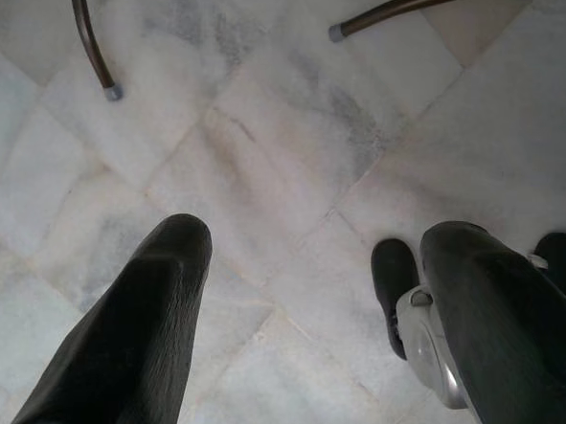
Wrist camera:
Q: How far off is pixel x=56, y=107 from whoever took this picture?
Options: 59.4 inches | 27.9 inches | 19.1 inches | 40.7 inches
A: 27.9 inches
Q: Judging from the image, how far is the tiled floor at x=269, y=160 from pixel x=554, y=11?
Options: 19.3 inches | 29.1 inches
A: 19.3 inches
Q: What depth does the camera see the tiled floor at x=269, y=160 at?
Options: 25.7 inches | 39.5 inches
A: 25.7 inches
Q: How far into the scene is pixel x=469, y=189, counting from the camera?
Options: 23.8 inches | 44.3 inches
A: 23.8 inches
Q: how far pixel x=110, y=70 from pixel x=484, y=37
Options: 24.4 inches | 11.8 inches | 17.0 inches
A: 24.4 inches
